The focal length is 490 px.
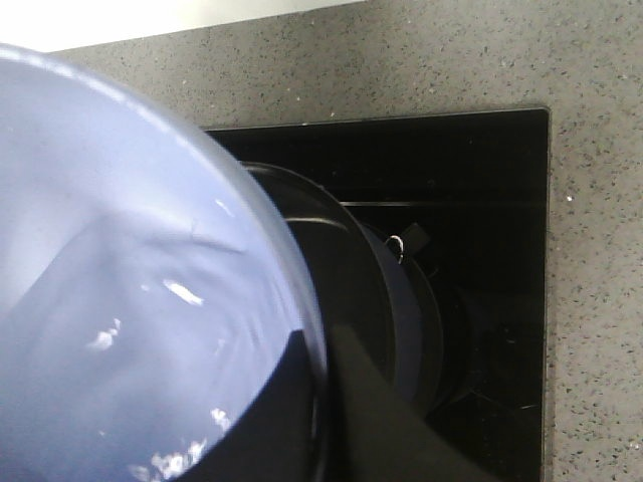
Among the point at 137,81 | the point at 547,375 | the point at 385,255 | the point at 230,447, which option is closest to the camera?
the point at 230,447

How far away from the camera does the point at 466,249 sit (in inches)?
13.46

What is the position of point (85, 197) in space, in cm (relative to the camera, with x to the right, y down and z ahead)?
(-8.2, -1.1, 16.9)

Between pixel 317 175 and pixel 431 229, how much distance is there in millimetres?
104

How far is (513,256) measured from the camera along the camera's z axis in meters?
0.33

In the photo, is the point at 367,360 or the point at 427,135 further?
the point at 427,135

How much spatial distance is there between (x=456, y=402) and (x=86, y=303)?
9.53 inches

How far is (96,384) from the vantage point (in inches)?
6.81

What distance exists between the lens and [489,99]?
360 mm

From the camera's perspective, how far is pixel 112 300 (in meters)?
0.18

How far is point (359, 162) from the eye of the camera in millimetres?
387

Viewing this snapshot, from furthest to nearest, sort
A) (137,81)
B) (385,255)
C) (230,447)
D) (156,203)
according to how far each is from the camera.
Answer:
(137,81) > (385,255) > (156,203) > (230,447)

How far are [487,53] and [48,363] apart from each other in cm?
34.1

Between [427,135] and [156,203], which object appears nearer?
[156,203]

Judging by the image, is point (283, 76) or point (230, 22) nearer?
point (283, 76)

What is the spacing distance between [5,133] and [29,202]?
0.03 m

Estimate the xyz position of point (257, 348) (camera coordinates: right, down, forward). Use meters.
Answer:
(-0.020, 0.035, 0.144)

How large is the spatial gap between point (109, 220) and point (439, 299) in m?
0.24

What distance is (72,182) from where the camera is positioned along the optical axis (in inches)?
6.54

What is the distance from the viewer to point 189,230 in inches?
6.21

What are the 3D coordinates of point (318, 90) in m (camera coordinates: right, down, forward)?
(-0.005, -0.120, 0.423)

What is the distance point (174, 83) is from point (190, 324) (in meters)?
0.39

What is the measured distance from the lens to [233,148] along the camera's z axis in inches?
17.36
